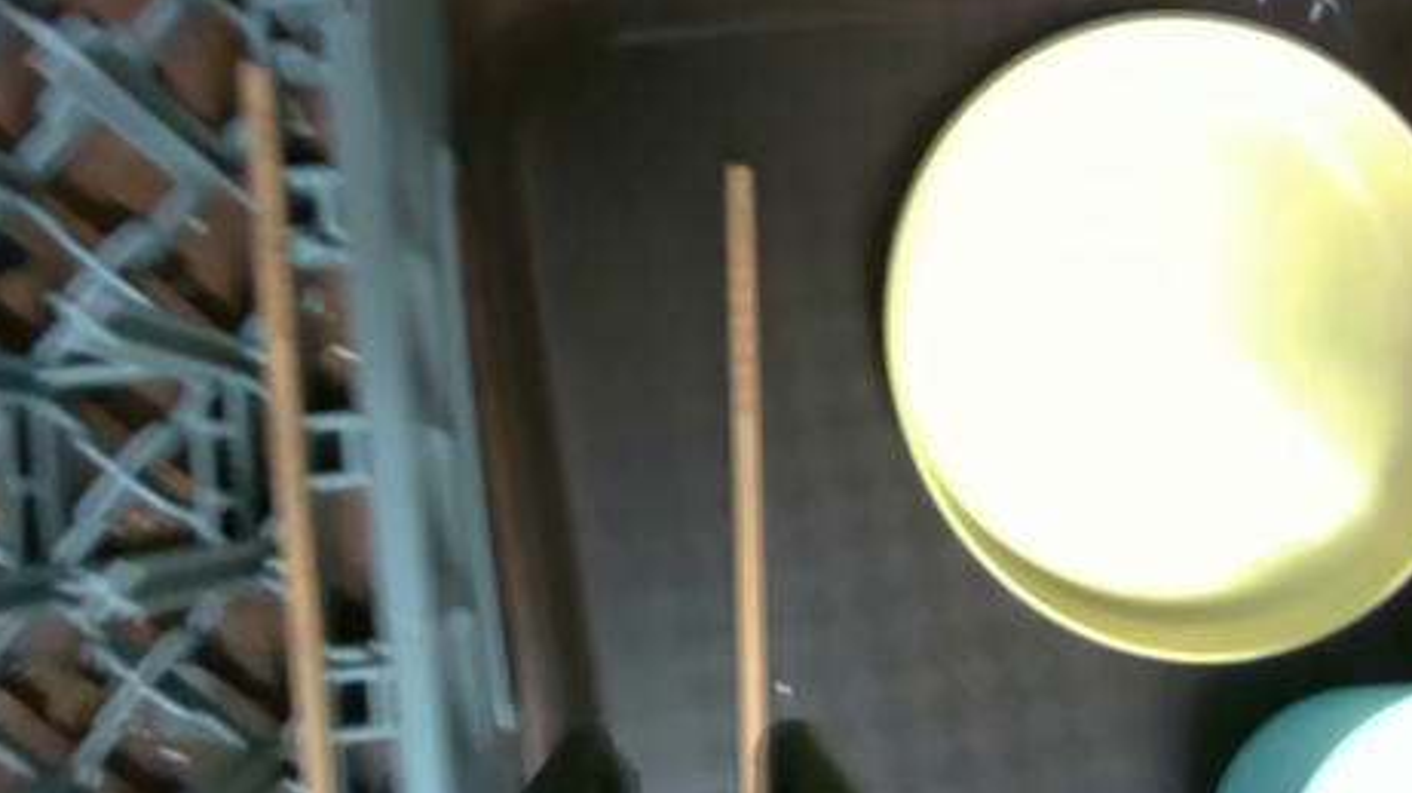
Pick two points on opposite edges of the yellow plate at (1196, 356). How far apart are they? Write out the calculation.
True span ≈ 18.6 cm
Edges: (1189, 16), (1189, 659)
Apparent span = 659 - 16 = 643 px
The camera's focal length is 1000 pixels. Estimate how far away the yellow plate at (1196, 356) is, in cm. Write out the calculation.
Distance = focal length * true span / apparent span = 1000 * 18.6 / 643 = 28.9 cm
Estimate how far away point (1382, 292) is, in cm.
30.0
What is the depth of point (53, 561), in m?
0.256
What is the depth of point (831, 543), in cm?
28.7
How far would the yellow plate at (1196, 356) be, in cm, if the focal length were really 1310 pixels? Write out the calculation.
Distance = focal length * true span / apparent span = 1310 * 18.6 / 643 = 37.9 cm
